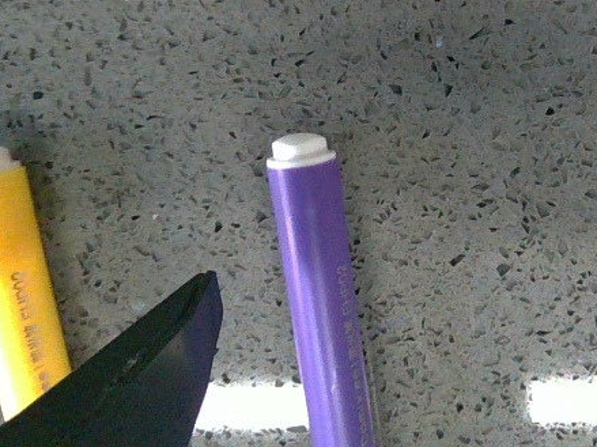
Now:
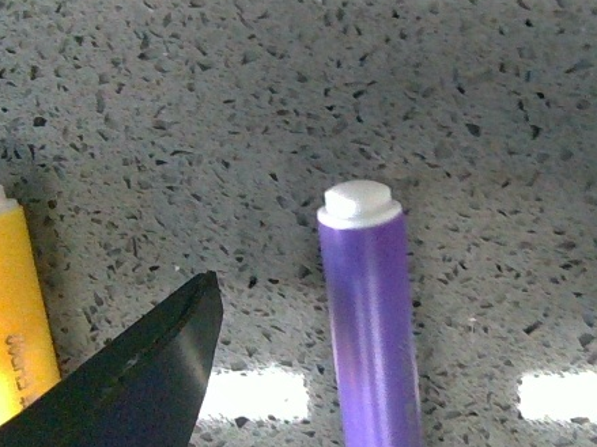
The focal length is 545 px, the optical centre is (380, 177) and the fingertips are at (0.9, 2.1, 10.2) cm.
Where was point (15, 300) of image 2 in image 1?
[18, 246]
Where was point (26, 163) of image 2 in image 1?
[27, 130]
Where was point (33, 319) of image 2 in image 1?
[34, 262]
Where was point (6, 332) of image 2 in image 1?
[11, 270]
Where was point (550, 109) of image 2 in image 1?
[458, 70]
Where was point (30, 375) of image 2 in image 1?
[33, 307]
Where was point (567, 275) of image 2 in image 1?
[483, 212]
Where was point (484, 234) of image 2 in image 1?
[410, 178]
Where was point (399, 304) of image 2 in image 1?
[336, 233]
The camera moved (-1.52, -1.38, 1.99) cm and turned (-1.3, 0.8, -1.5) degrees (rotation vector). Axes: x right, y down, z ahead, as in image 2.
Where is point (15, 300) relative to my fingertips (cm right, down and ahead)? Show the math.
In image 1: (18, 246)
Lens distortion: small
With the camera's turn undone = (18, 246) rotated by (1.3, -0.8, 1.5) degrees = (6, 224)
Parallax in y = 224 - 300 = -76 px
Pixels from centre = 224 - 177 = 47 px
Depth = (focal length * move down - pixels from centre * move ahead) / parallax = (545 * (-1.38) - 47 * 1.99) / (-76) = (-752.1 - 93.53) / (-76) = -845.63 / (-76) = 11.1 cm
Right of the camera = (x - centre x) * depth / focal length = (15 - 380) * 11.1 / 545 = -7.4 cm
Down from the camera = (y - centre y) * depth / focal length = (300 - 177) * 11.1 / 545 = 2.5 cm
From the fingertips = (right, down, depth) - fingertips = (-7.4, 2.5, 11.1) - (0.9, 2.1, 10.2) = (-8.3, 0.4, 0.9) cm
Between the fingers? no
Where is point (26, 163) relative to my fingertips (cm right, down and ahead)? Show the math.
In image 1: (27, 130)
Lens distortion: small
With the camera's turn undone = (27, 130) rotated by (1.3, -0.8, 1.5) degrees = (17, 108)
Parallax in y = 108 - 163 = -55 px
Pixels from centre = 108 - 177 = -69 px
Depth = (focal length * move down - pixels from centre * move ahead) / parallax = (545 * (-1.38) - (-69) * 1.99) / (-55) = (-752.1 - (-137.31)) / (-55) = -614.79 / (-55) = 11.2 cm
Right of the camera = (x - centre x) * depth / focal length = (26 - 380) * 11.2 / 545 = -7.3 cm
Down from the camera = (y - centre y) * depth / focal length = (163 - 177) * 11.2 / 545 = -0.3 cm
From the fingertips = (right, down, depth) - fingertips = (-7.3, -0.3, 11.2) - (0.9, 2.1, 10.2) = (-8.2, -2.4, 1.0) cm
Between the fingers? no
